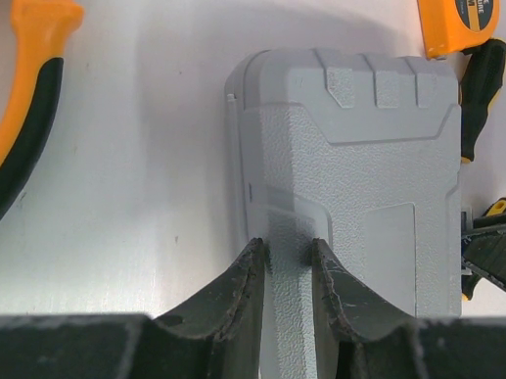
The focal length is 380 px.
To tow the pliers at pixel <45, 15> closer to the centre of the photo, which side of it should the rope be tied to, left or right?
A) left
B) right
B
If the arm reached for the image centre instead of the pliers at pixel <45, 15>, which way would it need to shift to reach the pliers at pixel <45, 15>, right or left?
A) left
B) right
A
